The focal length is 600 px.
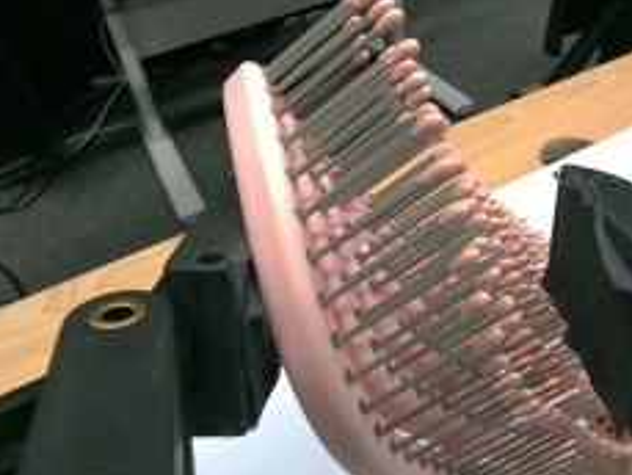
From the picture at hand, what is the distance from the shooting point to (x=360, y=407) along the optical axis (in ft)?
0.284

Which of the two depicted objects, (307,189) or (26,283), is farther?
(26,283)

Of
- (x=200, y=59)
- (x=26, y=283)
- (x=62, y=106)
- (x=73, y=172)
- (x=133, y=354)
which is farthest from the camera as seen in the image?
(x=200, y=59)

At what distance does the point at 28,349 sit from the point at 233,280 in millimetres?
307

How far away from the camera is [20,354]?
344 mm

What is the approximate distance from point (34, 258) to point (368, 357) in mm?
1479

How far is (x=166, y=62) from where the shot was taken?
1.934 m

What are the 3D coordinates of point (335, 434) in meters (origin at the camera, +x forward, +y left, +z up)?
(0.086, -0.003, -0.028)

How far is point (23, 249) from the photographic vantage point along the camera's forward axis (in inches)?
57.13

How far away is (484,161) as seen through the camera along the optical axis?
416 mm

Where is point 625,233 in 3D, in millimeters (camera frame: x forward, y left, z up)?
(85, -46, 1)

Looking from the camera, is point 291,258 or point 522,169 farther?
point 522,169

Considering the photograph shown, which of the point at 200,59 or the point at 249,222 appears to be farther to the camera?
the point at 200,59

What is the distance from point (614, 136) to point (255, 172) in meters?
0.371

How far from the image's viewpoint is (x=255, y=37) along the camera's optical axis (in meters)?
2.005

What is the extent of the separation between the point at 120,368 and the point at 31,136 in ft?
5.057

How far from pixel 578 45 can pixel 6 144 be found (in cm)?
138.5

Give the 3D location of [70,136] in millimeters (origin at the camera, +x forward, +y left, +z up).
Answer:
(1772, 684, 284)

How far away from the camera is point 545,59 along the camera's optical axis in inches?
67.91

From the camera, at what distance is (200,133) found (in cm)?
170.3

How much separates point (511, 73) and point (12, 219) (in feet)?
4.519

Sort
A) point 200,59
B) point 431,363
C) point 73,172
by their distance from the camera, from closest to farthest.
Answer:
1. point 431,363
2. point 73,172
3. point 200,59

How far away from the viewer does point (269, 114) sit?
0.324 feet
